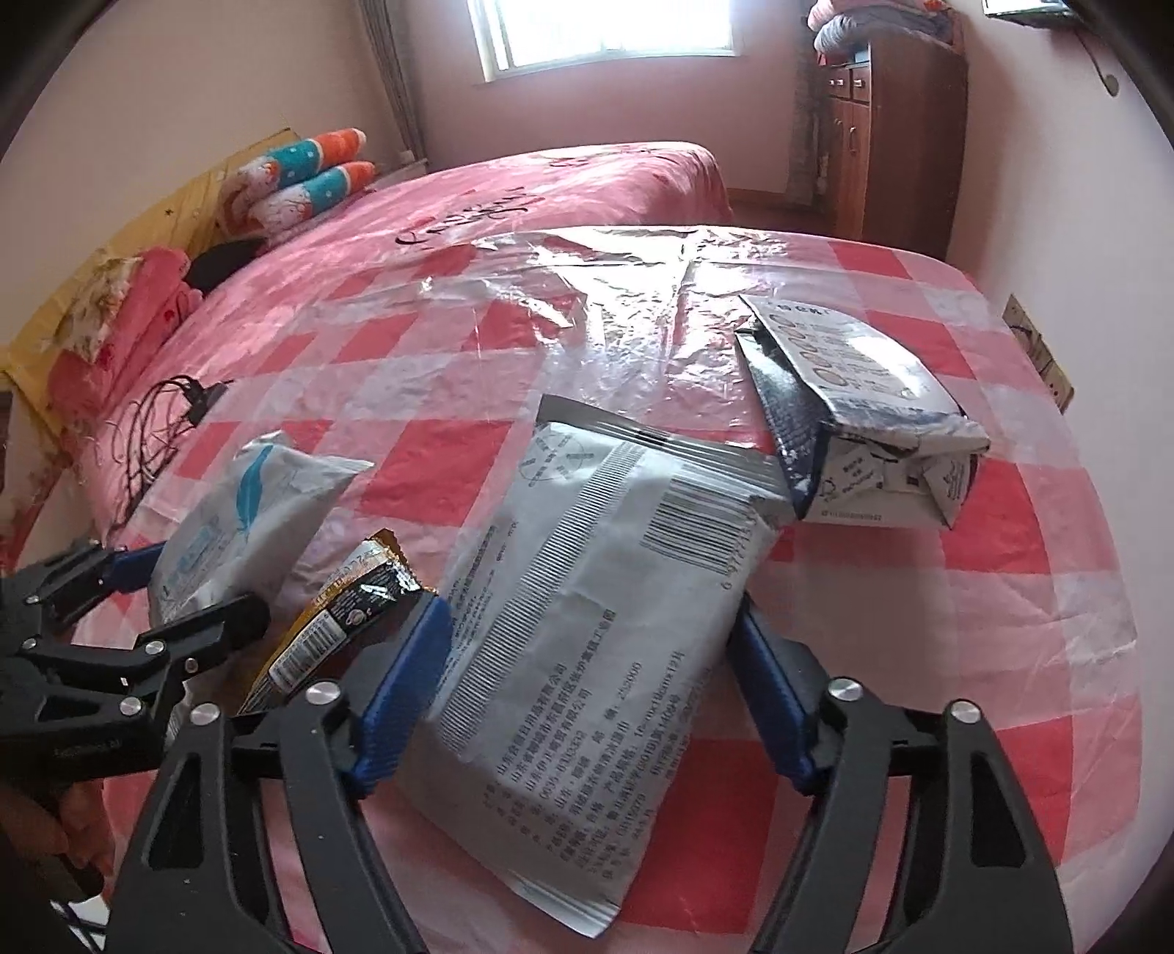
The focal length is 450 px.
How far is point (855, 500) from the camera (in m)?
0.105
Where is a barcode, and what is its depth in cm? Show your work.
Pixel: (698, 525)
Opposite edges: (659, 502), (744, 541)
Apparent span = sqrt((744 - 659)**2 + (541 - 502)**2) = 94 px
Real span ~ 2.5 cm
Depth = focal length * real span / apparent span = 450 * 2.5 / 94 = 12.0 cm
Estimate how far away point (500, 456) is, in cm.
18.0
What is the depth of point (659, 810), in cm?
9.2
